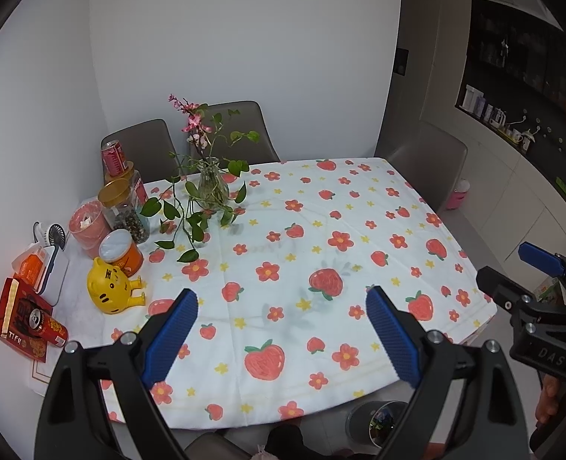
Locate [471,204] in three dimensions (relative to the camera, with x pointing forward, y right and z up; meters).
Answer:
(1.673, 1.840, 0.249)

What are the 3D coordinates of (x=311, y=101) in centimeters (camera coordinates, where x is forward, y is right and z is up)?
(116.3, 16.3, 73.6)

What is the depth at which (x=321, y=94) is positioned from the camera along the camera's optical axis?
3.750ft

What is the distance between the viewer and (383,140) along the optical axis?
2.86m

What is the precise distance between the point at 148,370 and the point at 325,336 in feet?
1.36

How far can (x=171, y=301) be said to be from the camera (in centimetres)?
45.0

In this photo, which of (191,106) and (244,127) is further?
(244,127)

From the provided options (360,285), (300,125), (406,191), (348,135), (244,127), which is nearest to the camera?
(360,285)

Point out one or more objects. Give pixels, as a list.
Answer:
- tipped can (48, 325)
- bin (377, 420)
- red packet (9, 316)

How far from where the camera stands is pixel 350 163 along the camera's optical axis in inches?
34.52

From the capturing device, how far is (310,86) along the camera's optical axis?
1094 mm

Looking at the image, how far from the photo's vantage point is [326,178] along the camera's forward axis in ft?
2.60

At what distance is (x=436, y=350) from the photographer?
0.204 ft

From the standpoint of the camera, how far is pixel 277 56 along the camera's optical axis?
931mm

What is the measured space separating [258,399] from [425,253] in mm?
563

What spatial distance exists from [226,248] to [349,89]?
1.19m

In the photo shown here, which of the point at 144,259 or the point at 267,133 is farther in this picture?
the point at 267,133

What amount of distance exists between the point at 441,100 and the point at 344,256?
2403 millimetres
